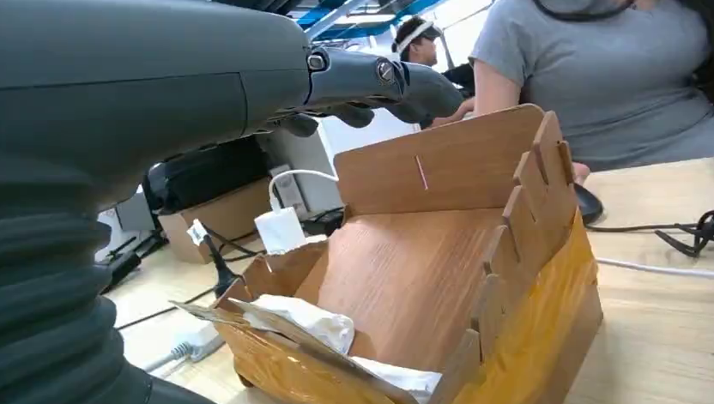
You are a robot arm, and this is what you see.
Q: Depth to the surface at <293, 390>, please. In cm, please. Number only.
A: 20.2
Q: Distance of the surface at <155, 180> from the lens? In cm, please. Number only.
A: 73.1
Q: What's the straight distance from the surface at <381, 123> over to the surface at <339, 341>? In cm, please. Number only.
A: 38.9
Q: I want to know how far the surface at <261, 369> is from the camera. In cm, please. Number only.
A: 22.6
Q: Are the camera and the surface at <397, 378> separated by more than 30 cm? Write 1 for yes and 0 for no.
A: 0
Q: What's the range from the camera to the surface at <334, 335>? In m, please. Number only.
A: 0.224
